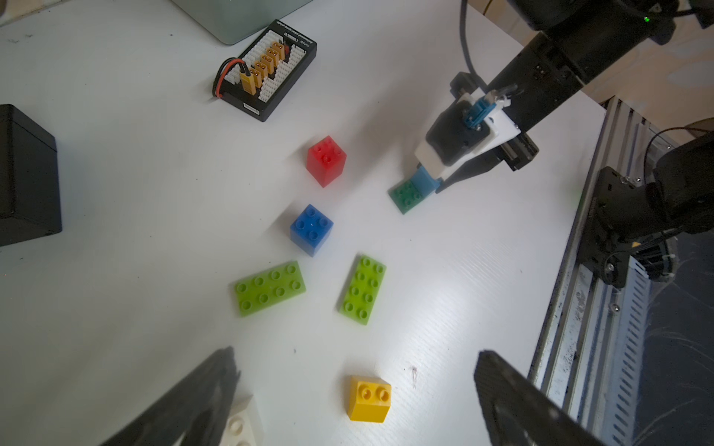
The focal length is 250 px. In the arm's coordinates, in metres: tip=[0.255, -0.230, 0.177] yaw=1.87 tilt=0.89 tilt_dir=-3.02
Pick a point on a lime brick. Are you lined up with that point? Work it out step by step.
Lime brick: at (271, 287)
Where the gripper would land if lowered straight down: (320, 345)
Offset right in the image ~ -0.051 m
Offset up in the image ~ 0.048 m
Image right, in the arm's axes = (cos(yaw), sin(yaw)) = (cos(1.87), sin(1.87)) = (-0.295, 0.956)
Image up, in the arm's axes = (-sin(yaw), cos(yaw)) = (-0.956, -0.295)
Move = offset right * image right + offset up * image up = -0.051 * (-0.295, 0.956) + 0.048 * (-0.956, -0.295) = (-0.031, -0.063) m
New position = tip + move = (0.255, -0.230) + (-0.031, -0.063) = (0.224, -0.293) m
Distance to move = sqrt((-0.031)**2 + (-0.063)**2) = 0.070 m
Lined up (within 0.02 m)? 0.070 >= 0.02, so no
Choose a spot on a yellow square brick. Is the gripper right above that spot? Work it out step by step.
Yellow square brick: at (370, 392)
Where the gripper would land if lowered straight down: (320, 345)
Offset right in the image ~ 0.043 m
Offset up in the image ~ -0.035 m
Image right, in the arm's axes = (cos(yaw), sin(yaw)) = (cos(1.87), sin(1.87)) = (-0.295, 0.956)
Image up, in the arm's axes = (-sin(yaw), cos(yaw)) = (-0.956, -0.295)
Move = offset right * image right + offset up * image up = 0.043 * (-0.295, 0.956) + (-0.035) * (-0.956, -0.295) = (0.021, 0.051) m
New position = tip + move = (0.255, -0.230) + (0.021, 0.051) = (0.276, -0.179) m
Distance to move = sqrt(0.021**2 + 0.051**2) = 0.055 m
Lined up (within 0.02 m)? 0.055 >= 0.02, so no
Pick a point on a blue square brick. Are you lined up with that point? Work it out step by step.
Blue square brick: at (311, 228)
Where the gripper would land if lowered straight down: (320, 345)
Offset right in the image ~ -0.018 m
Offset up in the image ~ 0.099 m
Image right, in the arm's axes = (cos(yaw), sin(yaw)) = (cos(1.87), sin(1.87)) = (-0.295, 0.956)
Image up, in the arm's axes = (-sin(yaw), cos(yaw)) = (-0.956, -0.295)
Move = offset right * image right + offset up * image up = -0.018 * (-0.295, 0.956) + 0.099 * (-0.956, -0.295) = (-0.089, -0.046) m
New position = tip + move = (0.255, -0.230) + (-0.089, -0.046) = (0.166, -0.276) m
Distance to move = sqrt((-0.089)**2 + (-0.046)**2) = 0.100 m
Lined up (within 0.02 m)? 0.100 >= 0.02, so no
